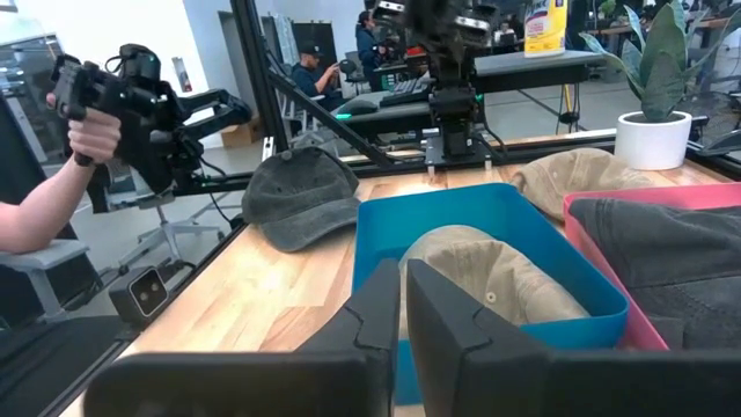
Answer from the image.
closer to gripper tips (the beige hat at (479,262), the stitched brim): the beige hat
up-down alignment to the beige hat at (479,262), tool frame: down 10.6 cm
